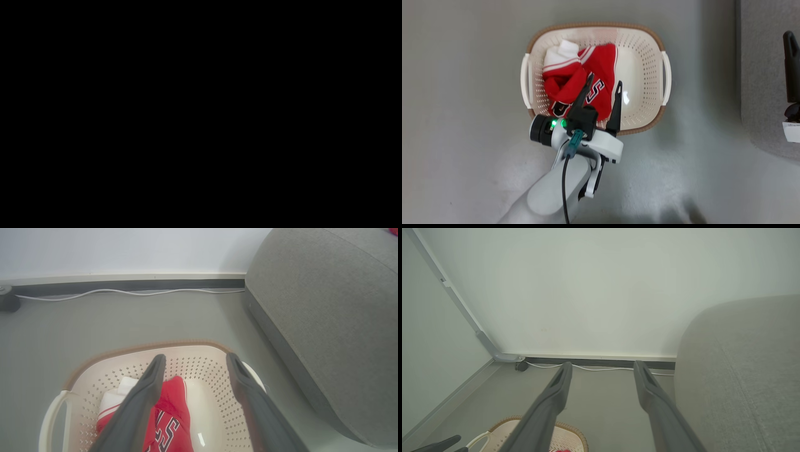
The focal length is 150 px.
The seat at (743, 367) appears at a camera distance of eighteen centimetres.
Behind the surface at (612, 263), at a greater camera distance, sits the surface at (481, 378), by thirty-seven centimetres.
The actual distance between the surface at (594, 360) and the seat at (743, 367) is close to sixty-two centimetres.
